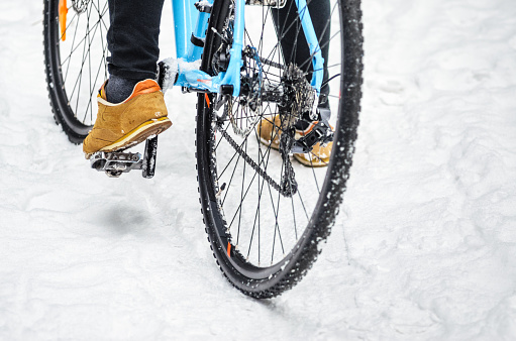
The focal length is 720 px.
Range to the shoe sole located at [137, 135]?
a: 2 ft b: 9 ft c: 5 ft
c

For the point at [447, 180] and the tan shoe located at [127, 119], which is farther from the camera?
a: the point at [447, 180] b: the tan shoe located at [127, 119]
a

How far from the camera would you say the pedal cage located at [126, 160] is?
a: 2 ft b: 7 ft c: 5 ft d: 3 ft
c

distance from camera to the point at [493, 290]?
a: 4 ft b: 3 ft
a

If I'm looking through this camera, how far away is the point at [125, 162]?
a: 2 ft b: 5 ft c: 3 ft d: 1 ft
b

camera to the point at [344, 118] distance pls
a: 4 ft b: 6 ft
a

